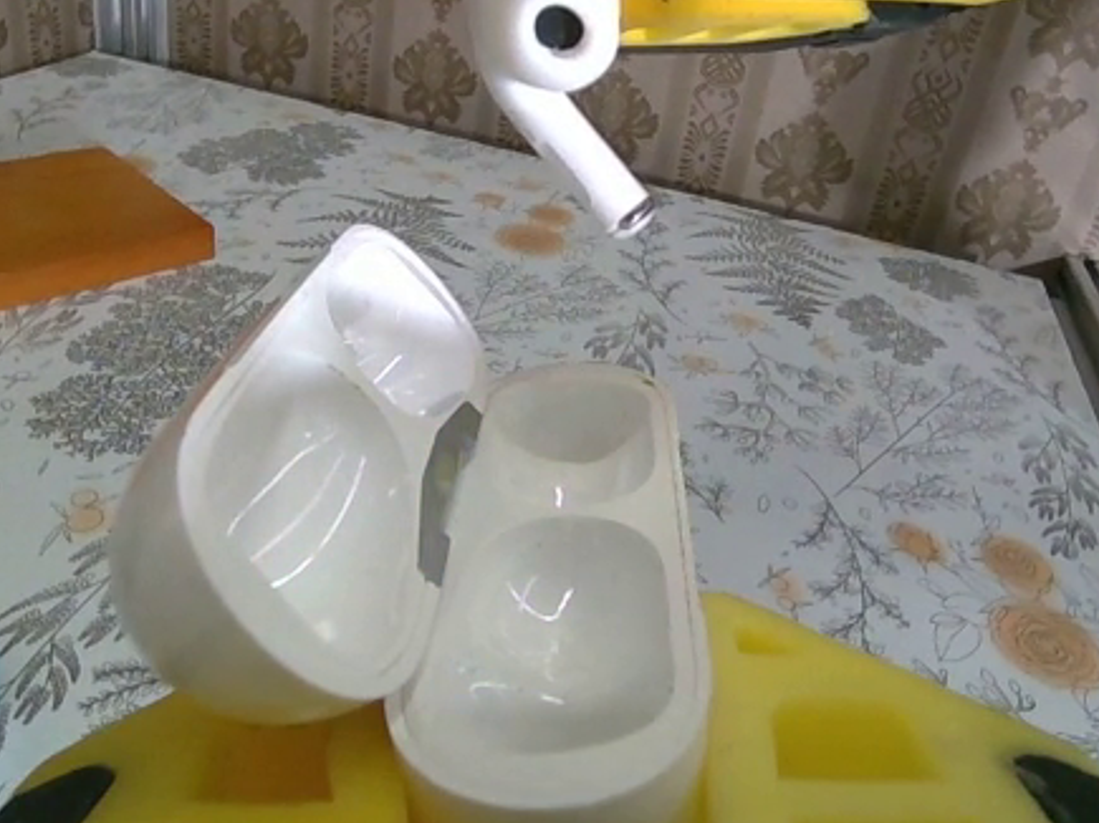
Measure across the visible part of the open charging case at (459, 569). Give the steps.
Real size ≈ 3.9 cm
Opposite edges: (209, 375), (700, 756)
Size in the image = √((700 - 209)² + (756 - 375)²) = 621 px
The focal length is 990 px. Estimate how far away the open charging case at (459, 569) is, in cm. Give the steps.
Distance = focal length × real size / size in the image = 990 × 3.9 / 621 = 6.2 cm
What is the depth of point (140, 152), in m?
0.60
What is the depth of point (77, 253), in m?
0.45
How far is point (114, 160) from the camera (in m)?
0.54
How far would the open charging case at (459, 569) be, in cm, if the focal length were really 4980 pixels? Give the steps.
Distance = focal length × real size / size in the image = 4980 × 3.9 / 621 = 31.3 cm
